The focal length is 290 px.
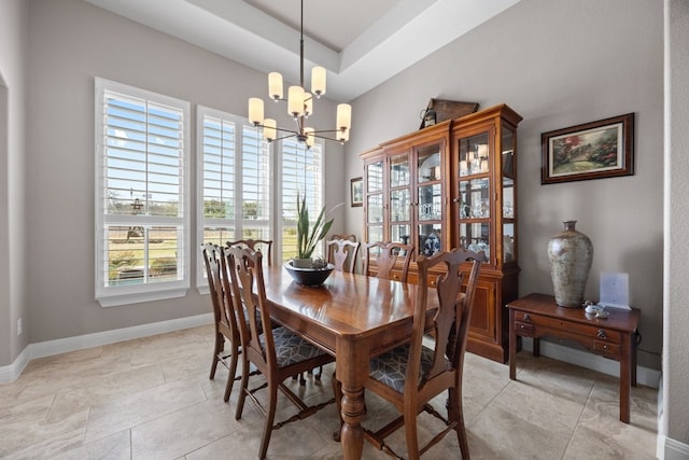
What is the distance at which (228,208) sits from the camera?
3.56 metres

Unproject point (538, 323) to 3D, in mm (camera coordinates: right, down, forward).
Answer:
(1408, 678, 2074)

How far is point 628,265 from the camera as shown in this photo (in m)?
2.17

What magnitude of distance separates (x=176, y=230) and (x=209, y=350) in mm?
1395

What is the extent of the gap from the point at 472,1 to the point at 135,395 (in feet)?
14.0

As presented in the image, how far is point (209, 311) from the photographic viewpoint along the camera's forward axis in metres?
3.47

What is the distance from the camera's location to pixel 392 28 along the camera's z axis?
315 cm

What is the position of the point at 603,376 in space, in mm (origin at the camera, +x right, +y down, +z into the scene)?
(1985, 1123, 2195)

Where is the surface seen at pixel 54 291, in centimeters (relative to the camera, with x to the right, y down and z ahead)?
(-266, 56, 262)

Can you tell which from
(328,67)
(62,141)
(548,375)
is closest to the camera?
(548,375)

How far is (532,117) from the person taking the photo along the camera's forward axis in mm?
2635

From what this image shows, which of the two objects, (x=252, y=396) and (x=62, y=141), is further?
(x=62, y=141)

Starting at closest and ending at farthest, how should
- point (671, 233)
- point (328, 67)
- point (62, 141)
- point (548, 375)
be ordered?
point (671, 233)
point (548, 375)
point (62, 141)
point (328, 67)

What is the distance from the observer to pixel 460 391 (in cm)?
144

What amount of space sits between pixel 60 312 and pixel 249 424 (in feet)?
7.60

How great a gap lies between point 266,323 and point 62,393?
1785 millimetres

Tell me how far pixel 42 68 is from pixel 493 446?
14.6 feet

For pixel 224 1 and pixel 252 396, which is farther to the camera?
pixel 224 1

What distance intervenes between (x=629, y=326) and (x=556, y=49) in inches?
90.0

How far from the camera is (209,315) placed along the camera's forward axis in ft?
11.4

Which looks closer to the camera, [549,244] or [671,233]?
[671,233]

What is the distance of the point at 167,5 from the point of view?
2750mm

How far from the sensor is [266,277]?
2.35 metres
